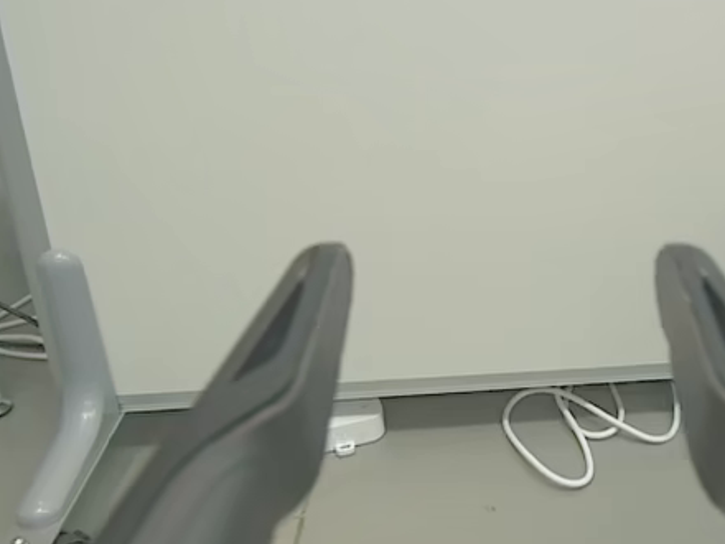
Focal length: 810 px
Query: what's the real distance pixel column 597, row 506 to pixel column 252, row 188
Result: 45.0 cm
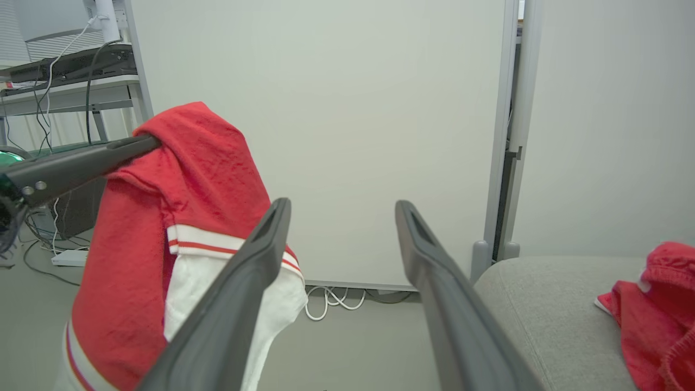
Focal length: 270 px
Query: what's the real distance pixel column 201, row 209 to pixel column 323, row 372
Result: 64.3 cm
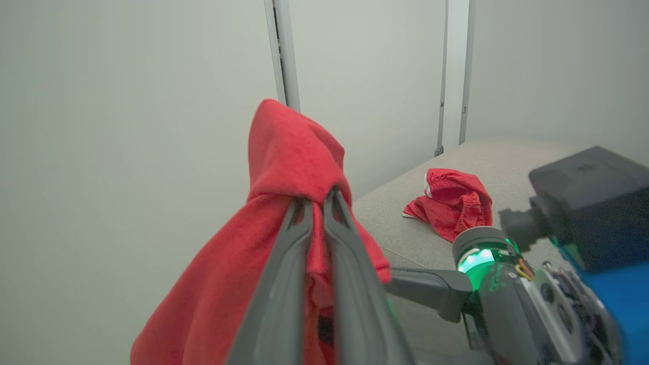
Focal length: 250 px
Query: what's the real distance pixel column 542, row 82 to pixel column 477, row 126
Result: 31.0 cm
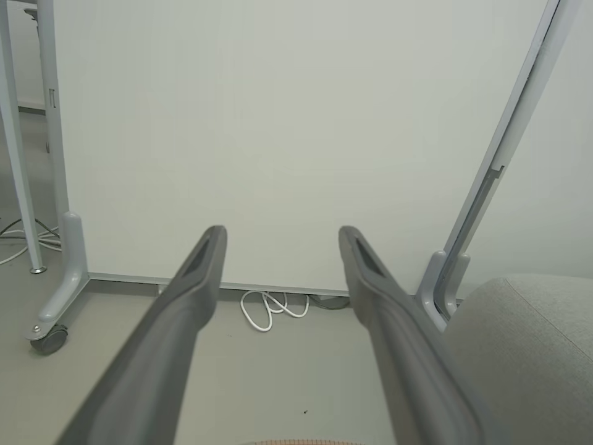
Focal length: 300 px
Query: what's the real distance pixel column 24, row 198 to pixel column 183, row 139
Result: 49.1 cm
